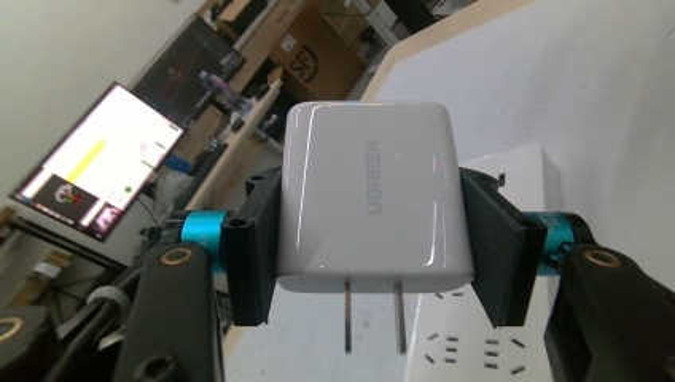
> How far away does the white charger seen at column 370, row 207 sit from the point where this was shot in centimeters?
Approximately 7 centimetres.
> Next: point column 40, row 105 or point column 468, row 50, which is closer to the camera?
Point column 468, row 50.
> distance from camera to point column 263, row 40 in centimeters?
Approximately 262 centimetres.
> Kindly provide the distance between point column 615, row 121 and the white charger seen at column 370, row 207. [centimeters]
Approximately 27 centimetres.
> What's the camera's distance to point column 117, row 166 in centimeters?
Approximately 150 centimetres.
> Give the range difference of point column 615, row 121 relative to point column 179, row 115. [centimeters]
Approximately -143 centimetres.
